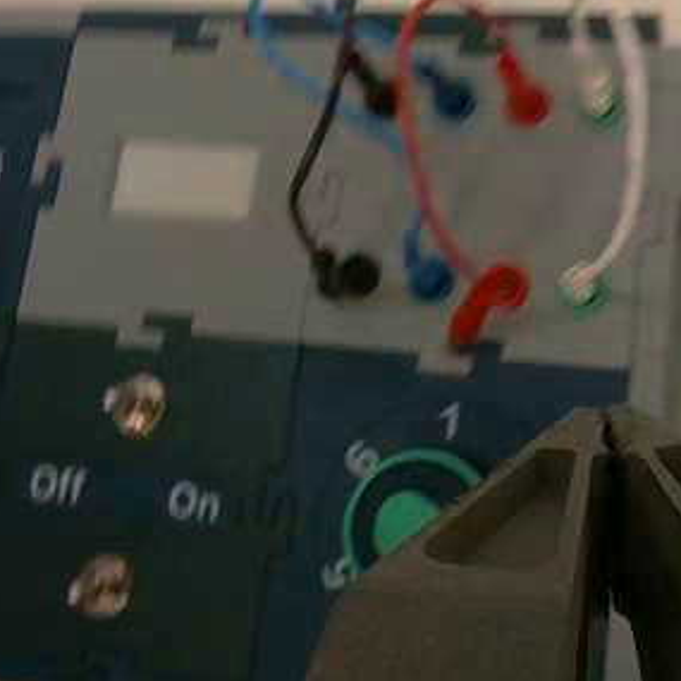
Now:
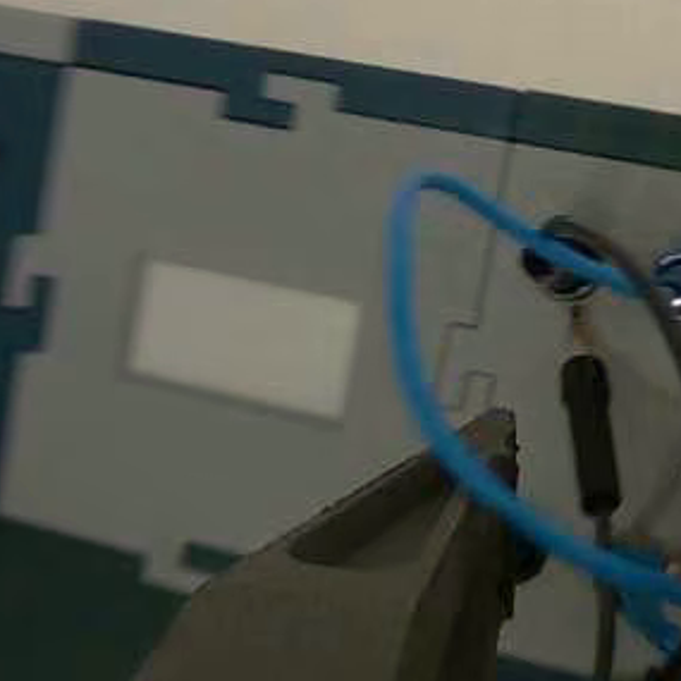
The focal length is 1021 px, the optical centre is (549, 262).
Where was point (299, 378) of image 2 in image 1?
[221, 197]
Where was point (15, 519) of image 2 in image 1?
[28, 320]
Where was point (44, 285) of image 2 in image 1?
[57, 165]
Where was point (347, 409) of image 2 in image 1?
[252, 211]
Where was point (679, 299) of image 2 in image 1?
[451, 109]
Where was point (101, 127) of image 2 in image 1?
[96, 64]
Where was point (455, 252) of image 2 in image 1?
[317, 104]
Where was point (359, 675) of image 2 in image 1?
on the gripper
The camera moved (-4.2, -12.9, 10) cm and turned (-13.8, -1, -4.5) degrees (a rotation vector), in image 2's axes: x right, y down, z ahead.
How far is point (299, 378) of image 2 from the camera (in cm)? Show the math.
Same point in image 1: (221, 197)
Lens distortion: small
With the camera's turn undone = (221, 197) rotated by (13.8, 1, 4.5) degrees = (241, -84)
Shift in y = -84 - 378 = -462 px
Pixels from centre = -84 - 262 = -346 px
Depth = (focal length * move down - pixels from centre * move ahead) / shift = (1021 * (-12.9) - (-346) * 10) / (-462) = (-13170.9 - (-3460)) / (-462) = -9710.9 / (-462) = 21.0 cm
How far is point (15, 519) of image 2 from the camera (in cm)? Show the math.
Same point in image 1: (28, 320)
Lens distortion: small
With the camera's turn undone = (28, 320) rotated by (13.8, 1, 4.5) degrees = (47, 31)
Shift in y = 31 - 519 = -488 px
Pixels from centre = 31 - 262 = -231 px
Depth = (focal length * move down - pixels from centre * move ahead) / shift = (1021 * (-12.9) - (-231) * 10) / (-488) = (-13170.9 - (-2310)) / (-488) = -10860.9 / (-488) = 22.3 cm
